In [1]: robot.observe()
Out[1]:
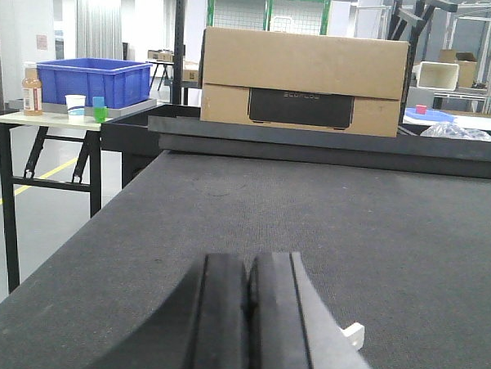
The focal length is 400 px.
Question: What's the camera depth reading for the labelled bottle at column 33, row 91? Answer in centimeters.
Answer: 143.3

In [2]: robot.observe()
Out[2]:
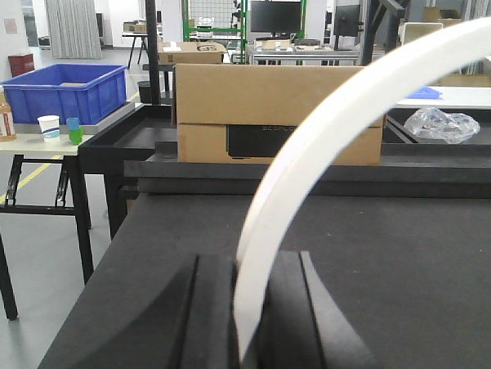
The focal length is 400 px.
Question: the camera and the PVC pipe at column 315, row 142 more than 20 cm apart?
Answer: No

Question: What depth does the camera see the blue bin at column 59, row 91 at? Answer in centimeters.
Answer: 143.6

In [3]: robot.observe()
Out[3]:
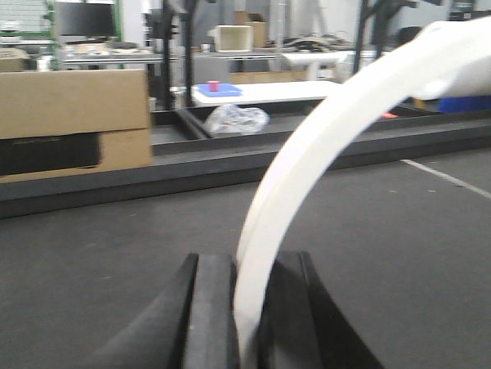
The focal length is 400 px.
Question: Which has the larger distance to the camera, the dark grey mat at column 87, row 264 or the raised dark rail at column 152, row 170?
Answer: raised dark rail

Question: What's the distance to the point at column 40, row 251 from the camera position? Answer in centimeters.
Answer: 77.6

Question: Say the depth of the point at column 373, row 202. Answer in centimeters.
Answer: 96.9

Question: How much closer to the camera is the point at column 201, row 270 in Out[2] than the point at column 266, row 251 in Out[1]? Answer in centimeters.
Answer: 42.8

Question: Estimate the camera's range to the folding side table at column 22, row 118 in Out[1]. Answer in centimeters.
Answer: 140.9

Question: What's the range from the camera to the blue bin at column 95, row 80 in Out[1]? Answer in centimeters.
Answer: 151.0

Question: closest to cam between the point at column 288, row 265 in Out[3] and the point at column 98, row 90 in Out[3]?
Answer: point at column 288, row 265 in Out[3]

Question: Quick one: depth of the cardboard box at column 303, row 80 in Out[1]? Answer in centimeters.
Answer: 93.1

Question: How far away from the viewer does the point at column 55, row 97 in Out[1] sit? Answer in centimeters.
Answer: 153.6

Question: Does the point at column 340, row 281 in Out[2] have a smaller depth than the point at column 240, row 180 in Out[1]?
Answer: Yes

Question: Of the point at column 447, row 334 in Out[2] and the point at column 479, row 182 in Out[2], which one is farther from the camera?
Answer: point at column 479, row 182 in Out[2]

